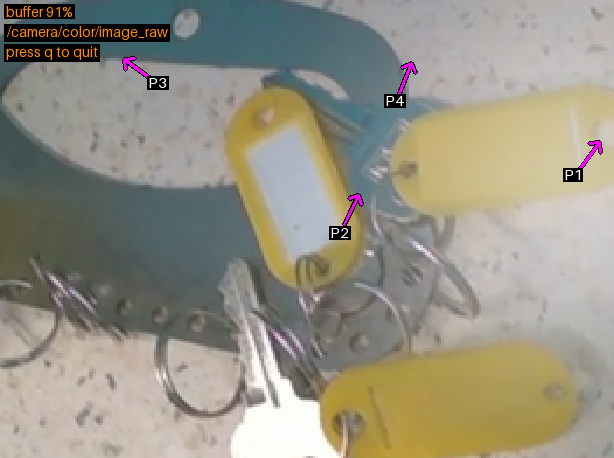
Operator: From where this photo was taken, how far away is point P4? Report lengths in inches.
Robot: From the viewpoint of this photo, point P4 is 7.7 inches away.
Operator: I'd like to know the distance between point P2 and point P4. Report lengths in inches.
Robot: Between point P2 and point P4, the distance is 1.2 inches.
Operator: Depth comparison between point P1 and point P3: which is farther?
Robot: Comparing point P1 with point P3, the object at greater depth is point P3.
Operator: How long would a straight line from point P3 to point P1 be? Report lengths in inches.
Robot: The distance from point P3 to point P1 is 4.7 inches.
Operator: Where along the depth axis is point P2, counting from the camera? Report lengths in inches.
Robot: Point P2 is at a depth of 7.5 inches.
